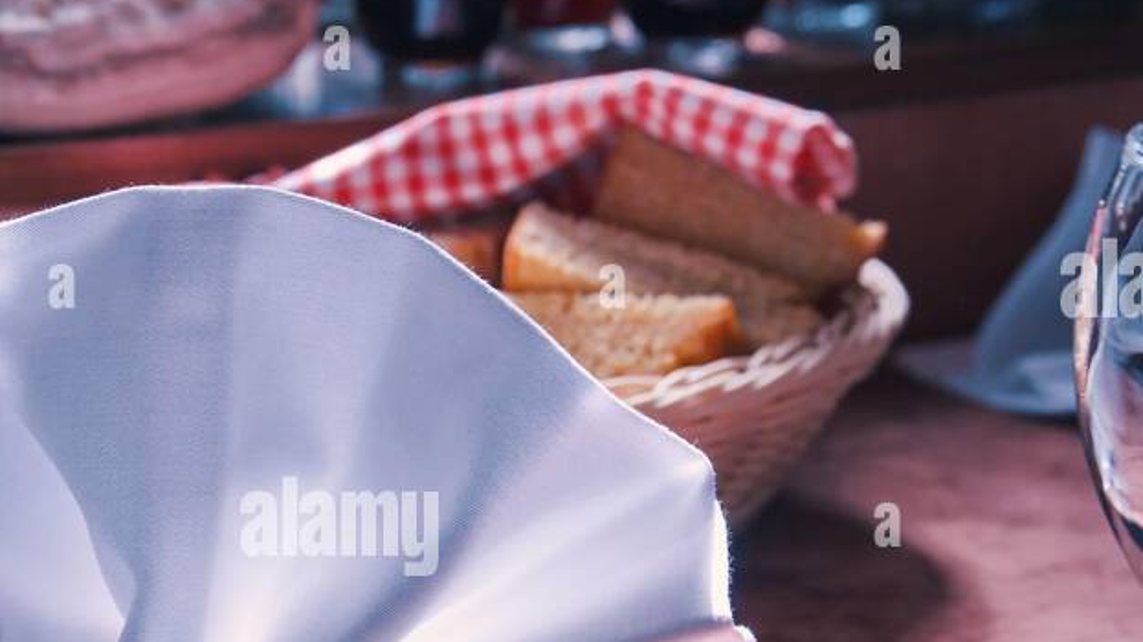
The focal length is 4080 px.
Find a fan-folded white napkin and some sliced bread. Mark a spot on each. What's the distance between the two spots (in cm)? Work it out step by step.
Fan-folded white napkin: at (110, 540), depth ≈ 76.3 cm
Sliced bread: at (648, 272), depth ≈ 105.7 cm
Gap across the image ≈ 14.3 cm
Depth gap = 105.7 - 76.3 = 29.4 cm
Total distance = sqrt(gap across the image^2 + depth gap^2) = sqrt(14.3^2 + 29.4^2) = 32.7 cm
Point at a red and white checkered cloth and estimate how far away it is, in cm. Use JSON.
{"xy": [575, 136], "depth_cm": 110.4}
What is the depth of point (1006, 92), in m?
1.32
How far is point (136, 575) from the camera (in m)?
0.76
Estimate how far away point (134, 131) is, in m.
1.19
